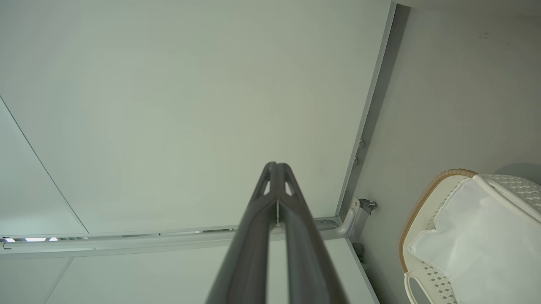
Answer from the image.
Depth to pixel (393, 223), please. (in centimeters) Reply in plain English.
The camera sees pixel (393, 223) at a depth of 71.4 centimeters.

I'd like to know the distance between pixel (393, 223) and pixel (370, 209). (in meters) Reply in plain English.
The actual distance between pixel (393, 223) and pixel (370, 209) is close to 0.087 meters.

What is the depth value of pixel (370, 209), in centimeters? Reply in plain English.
The camera sees pixel (370, 209) at a depth of 78.0 centimeters.

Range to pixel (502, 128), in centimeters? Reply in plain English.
From the viewpoint of this photo, pixel (502, 128) is 38.1 centimeters away.

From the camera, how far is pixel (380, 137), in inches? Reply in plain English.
The z-distance from the camera to pixel (380, 137) is 30.3 inches.

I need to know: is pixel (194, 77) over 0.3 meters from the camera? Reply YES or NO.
YES

